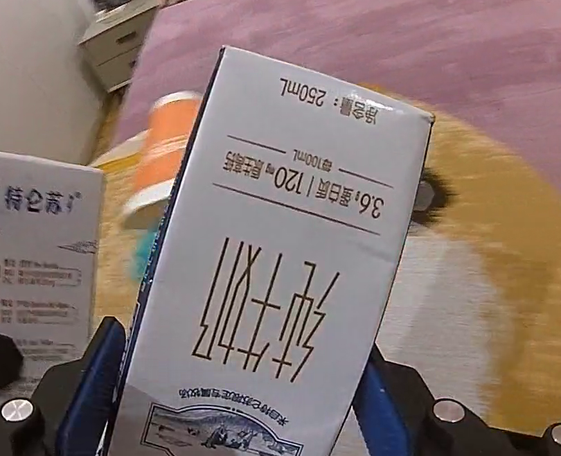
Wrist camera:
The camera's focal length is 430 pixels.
Behind the point at (x=314, y=218), at a greater camera distance, sits the point at (x=167, y=34), by 104.5 centimetres.
Comparing the point at (x=203, y=22) with the point at (x=443, y=233), the nearer to the camera is the point at (x=443, y=233).
Measured from the camera, the point at (x=386, y=340) is 22.4 centimetres away.
From the viewpoint of this photo, the point at (x=278, y=374) is 9.5 centimetres away.
